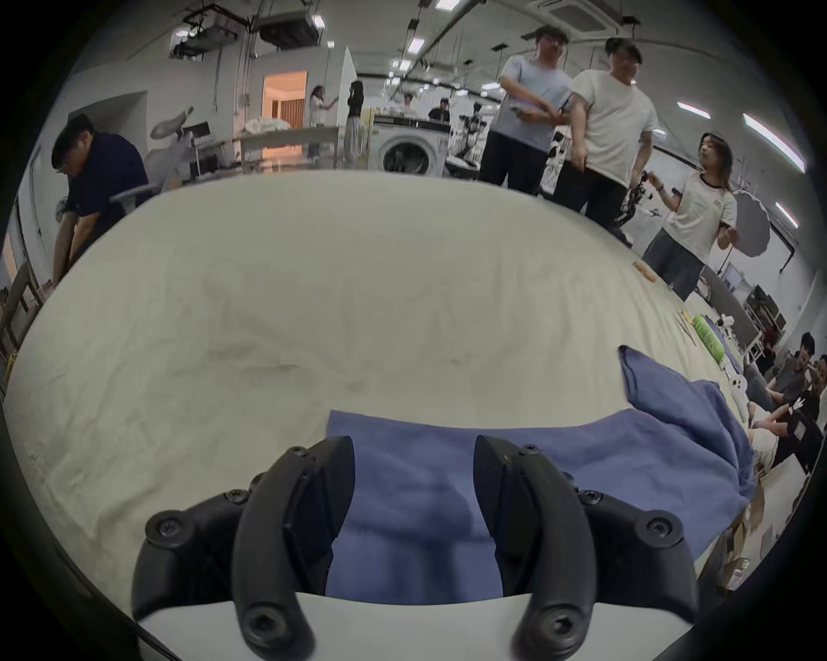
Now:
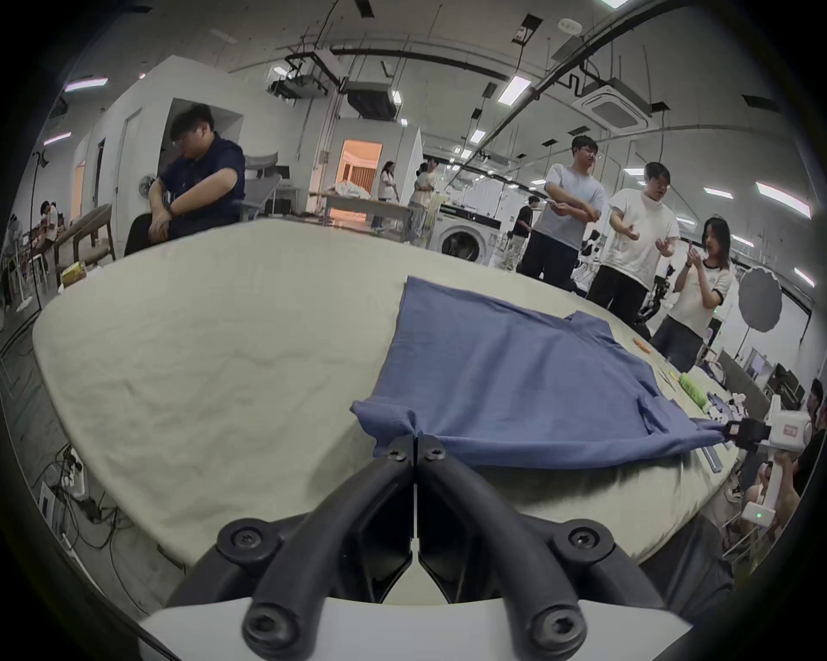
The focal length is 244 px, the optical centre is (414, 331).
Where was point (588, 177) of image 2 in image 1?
[554, 71]
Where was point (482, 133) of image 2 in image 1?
[421, 42]
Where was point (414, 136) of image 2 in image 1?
[342, 55]
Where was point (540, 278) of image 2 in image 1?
[504, 185]
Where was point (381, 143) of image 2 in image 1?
[306, 71]
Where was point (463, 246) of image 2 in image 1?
[410, 158]
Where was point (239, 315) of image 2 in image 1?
out of view
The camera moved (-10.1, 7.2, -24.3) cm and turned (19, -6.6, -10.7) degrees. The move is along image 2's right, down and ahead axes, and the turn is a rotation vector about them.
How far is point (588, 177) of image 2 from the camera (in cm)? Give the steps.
In image 1: (554, 71)
Lens distortion: too large to triangulate
Depth by eye ≈ 122.5 cm
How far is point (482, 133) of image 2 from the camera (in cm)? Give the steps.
In image 1: (421, 42)
Lens distortion: too large to triangulate
Depth by eye ≈ 563.4 cm
